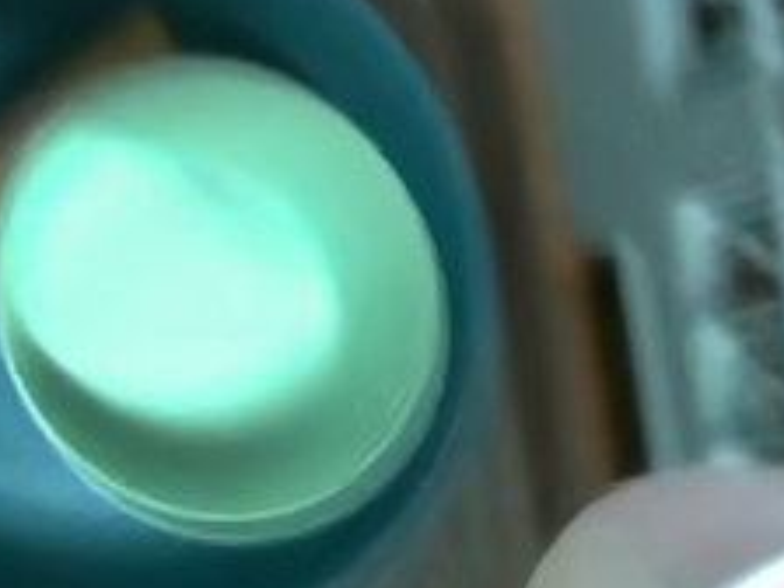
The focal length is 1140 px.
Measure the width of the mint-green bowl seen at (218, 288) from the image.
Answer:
roughly 127 mm
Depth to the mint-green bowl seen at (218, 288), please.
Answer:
roughly 326 mm
